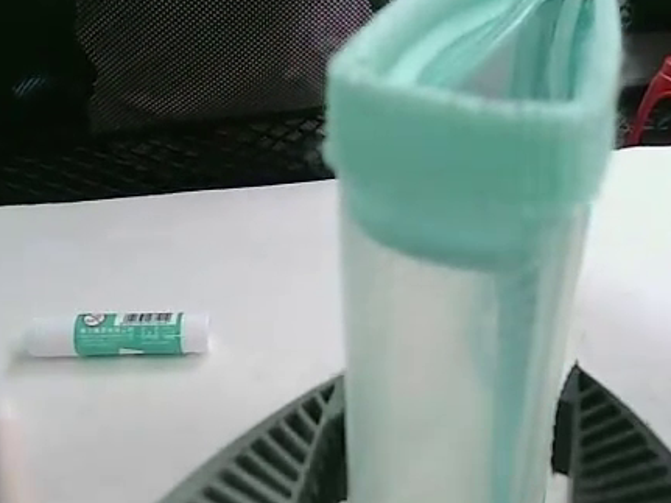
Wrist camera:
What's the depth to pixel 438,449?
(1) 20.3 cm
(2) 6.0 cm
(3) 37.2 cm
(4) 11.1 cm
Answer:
4
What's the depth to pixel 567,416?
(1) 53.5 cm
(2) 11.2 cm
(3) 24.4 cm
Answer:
2
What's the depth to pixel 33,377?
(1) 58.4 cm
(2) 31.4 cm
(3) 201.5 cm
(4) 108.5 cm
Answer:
2
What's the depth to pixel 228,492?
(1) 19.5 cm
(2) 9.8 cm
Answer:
2
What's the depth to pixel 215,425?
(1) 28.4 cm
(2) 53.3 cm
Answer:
1
